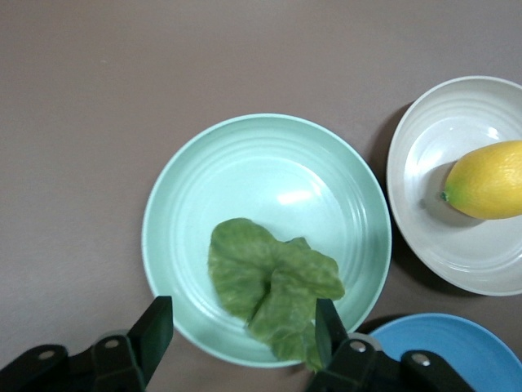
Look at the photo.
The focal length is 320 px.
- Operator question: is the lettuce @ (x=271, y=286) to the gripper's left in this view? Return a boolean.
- False
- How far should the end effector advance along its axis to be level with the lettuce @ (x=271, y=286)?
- The lettuce @ (x=271, y=286): 3.3 in.
